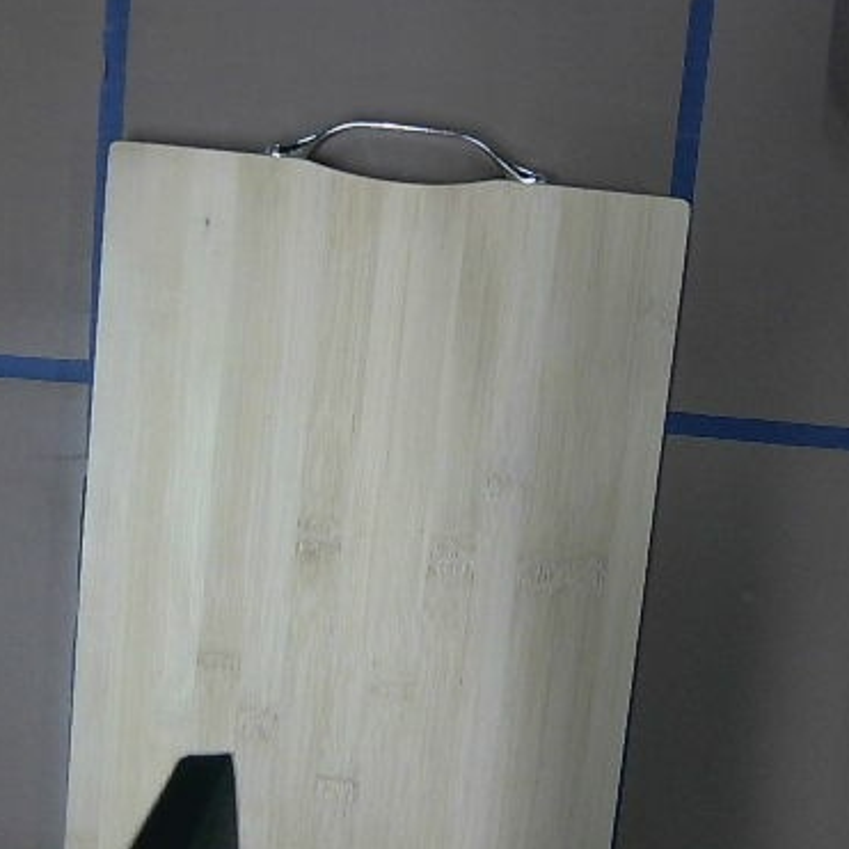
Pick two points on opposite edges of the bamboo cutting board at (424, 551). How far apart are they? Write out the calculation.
Real size ≈ 24.4 cm
Edge pixels: (85, 516), (642, 574)
Size in the image = √((642 − 85)² + (574 − 516)²) = 560 px
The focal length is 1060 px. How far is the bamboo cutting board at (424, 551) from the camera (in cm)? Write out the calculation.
Distance = focal length × real size / size in the image = 1060 × 24.4 / 560 = 46.2 cm
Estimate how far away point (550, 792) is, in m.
0.472
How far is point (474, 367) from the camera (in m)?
0.451
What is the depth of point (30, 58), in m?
0.449
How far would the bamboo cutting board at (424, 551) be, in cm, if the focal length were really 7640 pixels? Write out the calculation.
Distance = focal length × real size / size in the image = 7640 × 24.4 / 560 = 332.9 cm
